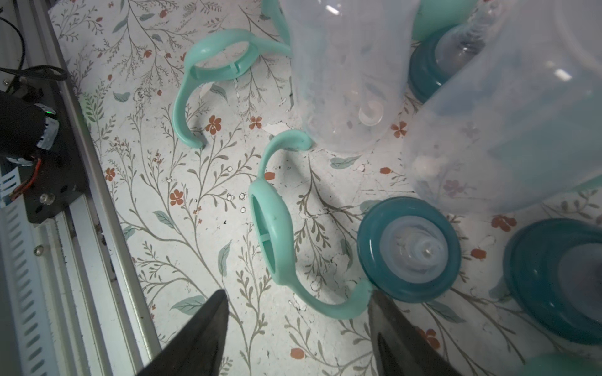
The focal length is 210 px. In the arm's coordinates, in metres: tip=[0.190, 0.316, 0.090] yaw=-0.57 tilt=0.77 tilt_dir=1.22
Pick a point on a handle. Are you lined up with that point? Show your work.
Handle: pixel (197, 76)
Going straight down, the gripper lands at: (319, 281)
Offset right in the picture: about -0.104 m
Offset up in the picture: about 0.165 m
Picture right, in the arm's axes = (cos(yaw), sin(yaw)) = (cos(-0.57), sin(-0.57)) = (0.842, -0.540)
Picture up, in the arm's axes = (-sin(yaw), cos(yaw)) = (0.540, 0.842)
Move = offset right * picture right + offset up * picture up = -0.104 * (0.842, -0.540) + 0.165 * (0.540, 0.842) = (0.002, 0.195) m
Target = tip + move = (0.190, 0.316) + (0.002, 0.195) = (0.192, 0.511) m
Length of the move = sqrt(0.002^2 + 0.195^2) = 0.195 m
Lined up (within 0.02 m)? 0.195 >= 0.02, so no
